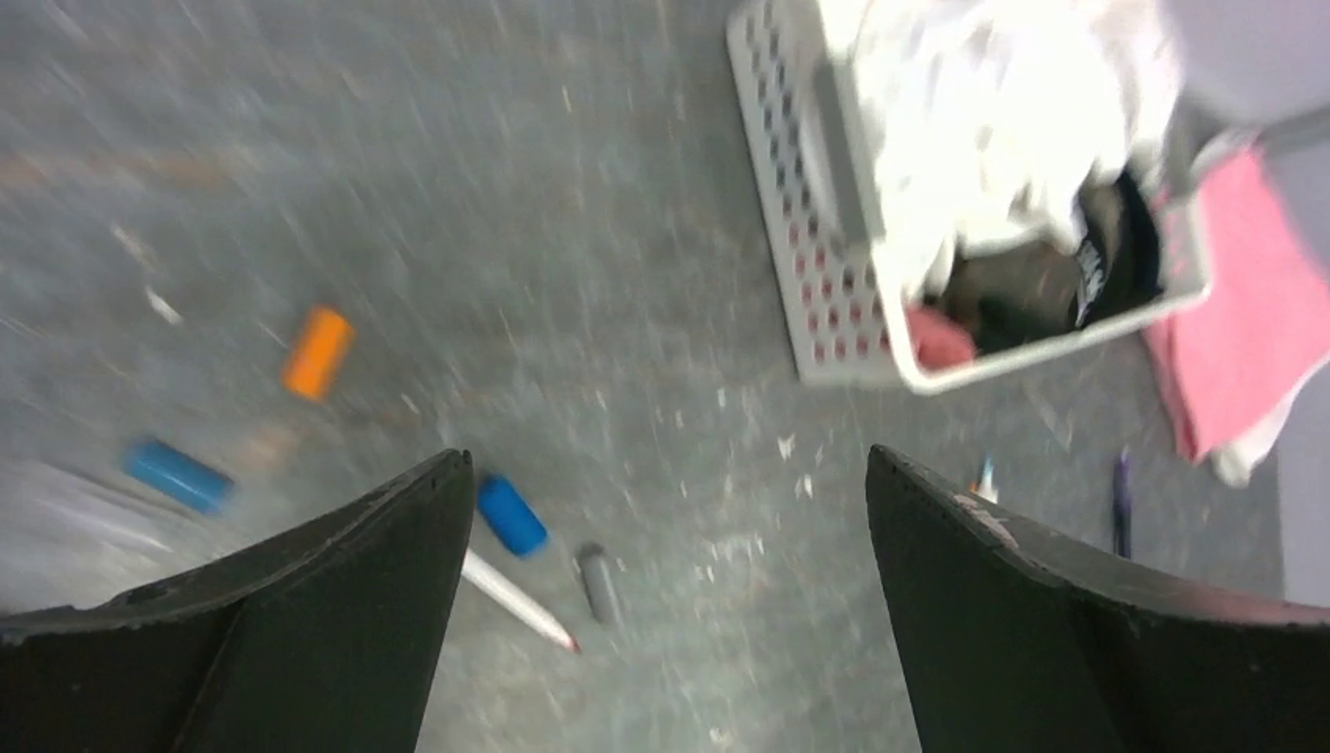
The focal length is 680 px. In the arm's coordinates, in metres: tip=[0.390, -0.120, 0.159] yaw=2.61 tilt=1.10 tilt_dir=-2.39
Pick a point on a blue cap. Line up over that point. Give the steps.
Blue cap: at (510, 516)
Where the gripper would land: (496, 470)
Offset right in the picture ≈ 0.003 m
Offset up in the picture ≈ -0.018 m
Picture right, in the arm's axes = (cos(yaw), sin(yaw)) = (cos(2.61), sin(2.61)) = (-0.862, 0.507)
Picture up, in the arm's axes = (-sin(yaw), cos(yaw)) = (-0.507, -0.862)
Move = offset right · picture right + offset up · picture up = 0.003 · (-0.862, 0.507) + (-0.018) · (-0.507, -0.862) = (0.007, 0.017) m
New position = tip + move = (0.390, -0.120) + (0.007, 0.017) = (0.397, -0.103) m
Distance to move = √(0.007² + 0.017²) = 0.018 m
Lined up already (within 0.02 m)? 0.018 < 0.02, so yes
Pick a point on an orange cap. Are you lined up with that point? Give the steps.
Orange cap: at (317, 352)
Where the gripper would land: (496, 470)
Offset right in the picture ≈ -0.068 m
Offset up in the picture ≈ 0.042 m
Picture right, in the arm's axes = (cos(yaw), sin(yaw)) = (cos(2.61), sin(2.61)) = (-0.862, 0.507)
Picture up, in the arm's axes = (-sin(yaw), cos(yaw)) = (-0.507, -0.862)
Move = offset right · picture right + offset up · picture up = -0.068 · (-0.862, 0.507) + 0.042 · (-0.507, -0.862) = (0.037, -0.071) m
New position = tip + move = (0.390, -0.120) + (0.037, -0.071) = (0.427, -0.191) m
Distance to move = √(0.037² + (-0.071)²) = 0.080 m
Lined up (within 0.02 m)? 0.080 ≥ 0.02, so no
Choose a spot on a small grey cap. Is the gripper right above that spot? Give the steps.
Small grey cap: at (595, 581)
Where the gripper would land: (496, 470)
Offset right in the picture ≈ 0.045 m
Offset up in the picture ≈ -0.047 m
Picture right, in the arm's axes = (cos(yaw), sin(yaw)) = (cos(2.61), sin(2.61)) = (-0.862, 0.507)
Picture up, in the arm's axes = (-sin(yaw), cos(yaw)) = (-0.507, -0.862)
Move = offset right · picture right + offset up · picture up = 0.045 · (-0.862, 0.507) + (-0.047) · (-0.507, -0.862) = (-0.015, 0.063) m
New position = tip + move = (0.390, -0.120) + (-0.015, 0.063) = (0.375, -0.057) m
Distance to move = √((-0.015)² + 0.063²) = 0.065 m
Lined up (within 0.02 m)? 0.065 ≥ 0.02, so no
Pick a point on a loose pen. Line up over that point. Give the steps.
Loose pen: at (510, 595)
Where the gripper would land: (496, 470)
Offset right in the picture ≈ 0.006 m
Offset up in the picture ≈ -0.049 m
Picture right, in the arm's axes = (cos(yaw), sin(yaw)) = (cos(2.61), sin(2.61)) = (-0.862, 0.507)
Picture up, in the arm's axes = (-sin(yaw), cos(yaw)) = (-0.507, -0.862)
Move = offset right · picture right + offset up · picture up = 0.006 · (-0.862, 0.507) + (-0.049) · (-0.507, -0.862) = (0.020, 0.045) m
New position = tip + move = (0.390, -0.120) + (0.020, 0.045) = (0.410, -0.075) m
Distance to move = √(0.020² + 0.045²) = 0.049 m
Lined up already (within 0.02 m)? 0.049 ≥ 0.02, so no
